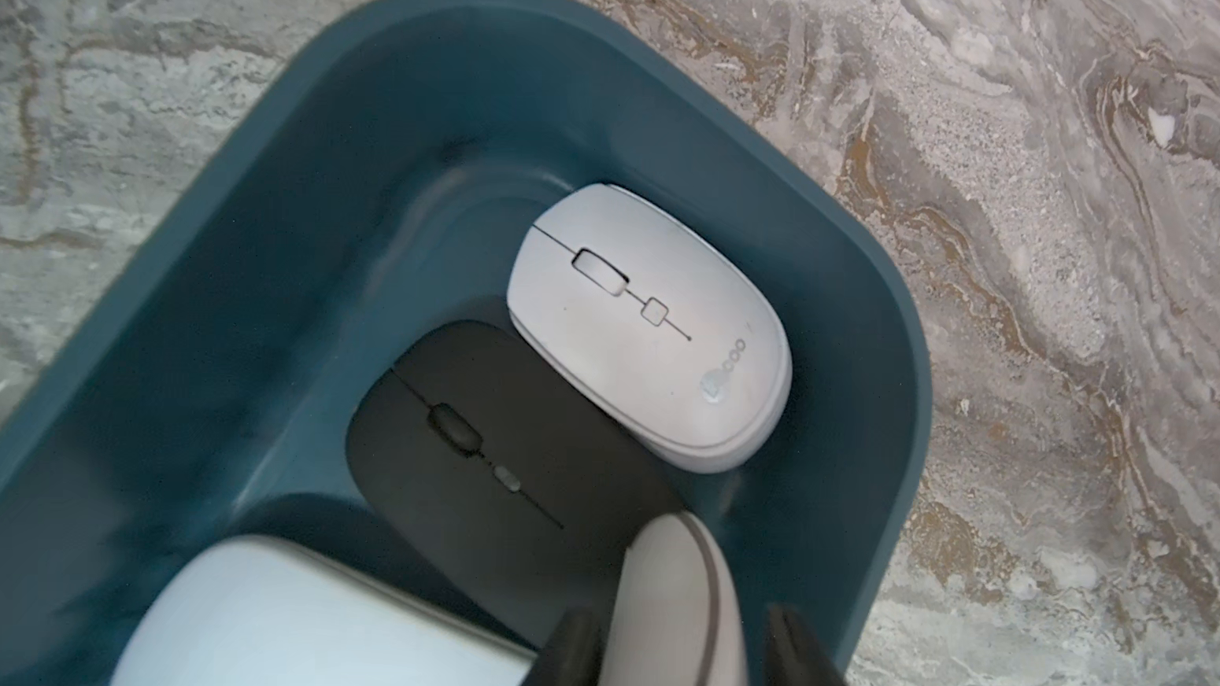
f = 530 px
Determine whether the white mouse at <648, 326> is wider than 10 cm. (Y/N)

N

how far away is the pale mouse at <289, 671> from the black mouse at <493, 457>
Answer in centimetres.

6.3 cm

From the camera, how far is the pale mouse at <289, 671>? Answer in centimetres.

12.6 cm

